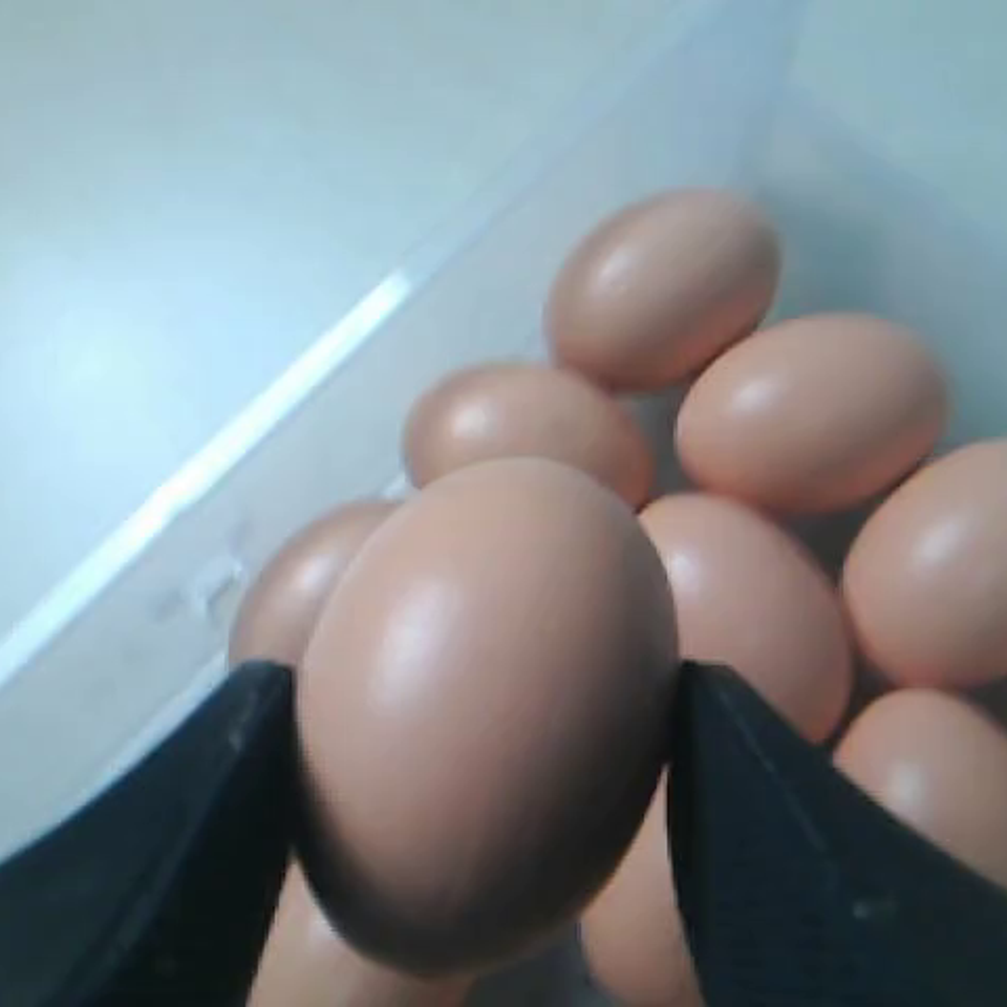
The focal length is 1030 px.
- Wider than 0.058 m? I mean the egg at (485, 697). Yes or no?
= No
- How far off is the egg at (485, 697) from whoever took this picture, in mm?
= 98
